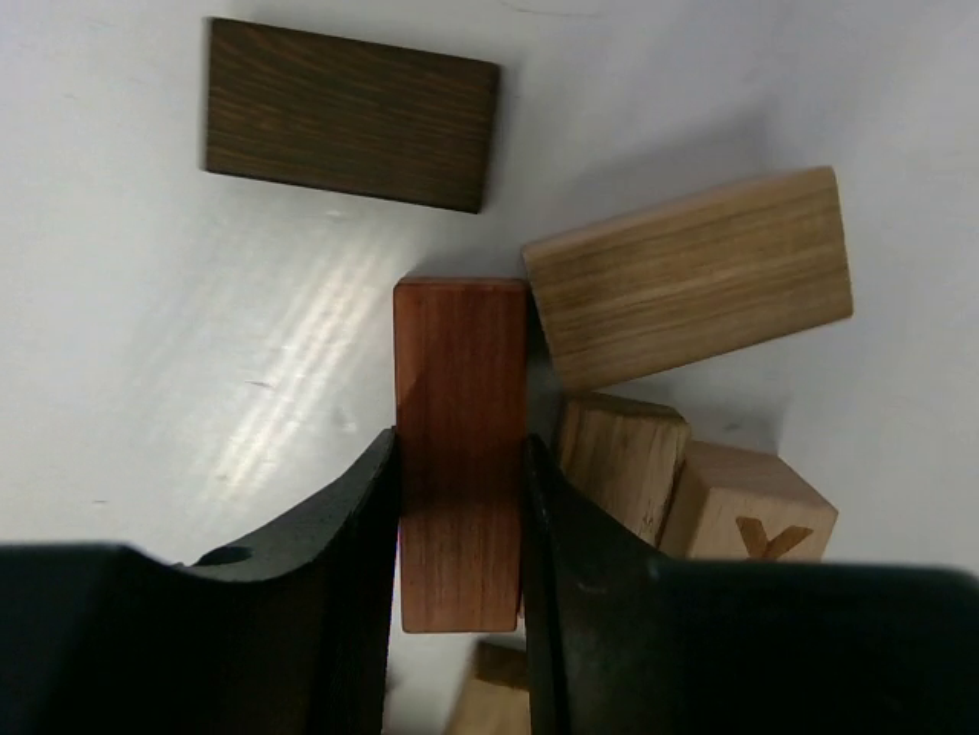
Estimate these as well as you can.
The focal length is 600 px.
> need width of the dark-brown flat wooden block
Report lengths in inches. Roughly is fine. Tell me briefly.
Looks like 1 in.
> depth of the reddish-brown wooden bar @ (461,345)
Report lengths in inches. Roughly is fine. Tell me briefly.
It's about 5 in away.
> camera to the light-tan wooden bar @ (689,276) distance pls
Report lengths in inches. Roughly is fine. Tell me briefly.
5 in, roughly.
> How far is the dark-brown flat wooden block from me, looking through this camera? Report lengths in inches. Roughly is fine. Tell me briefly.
Around 5 in.
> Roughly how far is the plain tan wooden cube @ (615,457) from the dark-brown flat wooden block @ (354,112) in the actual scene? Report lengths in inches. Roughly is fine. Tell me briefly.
Estimated: 4 in.
